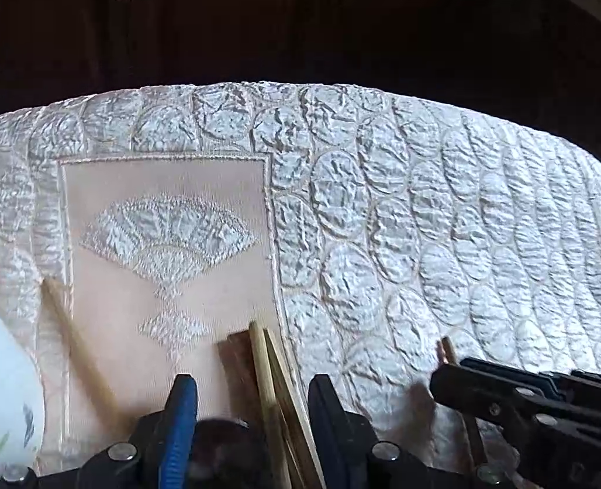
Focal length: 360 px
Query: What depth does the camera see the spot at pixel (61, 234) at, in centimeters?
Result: 14.4
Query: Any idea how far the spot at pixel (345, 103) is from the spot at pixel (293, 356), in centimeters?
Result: 13.5
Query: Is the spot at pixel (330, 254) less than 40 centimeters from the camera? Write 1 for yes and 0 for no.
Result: 1
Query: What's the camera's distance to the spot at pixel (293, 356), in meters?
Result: 0.148
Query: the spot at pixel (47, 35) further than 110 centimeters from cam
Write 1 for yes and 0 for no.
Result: 0
